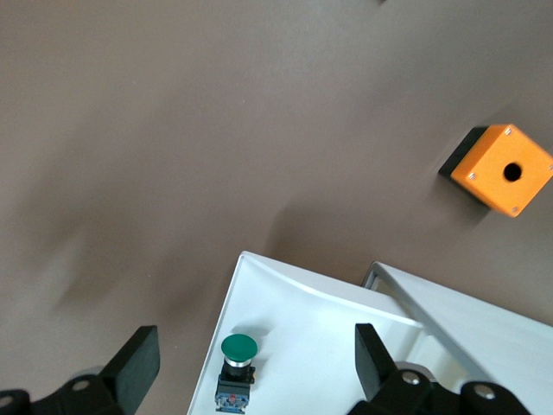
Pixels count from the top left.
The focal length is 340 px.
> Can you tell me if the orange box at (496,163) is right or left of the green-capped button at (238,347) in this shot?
Right
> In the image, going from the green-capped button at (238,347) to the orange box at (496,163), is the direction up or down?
Up
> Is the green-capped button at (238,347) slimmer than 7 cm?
Yep
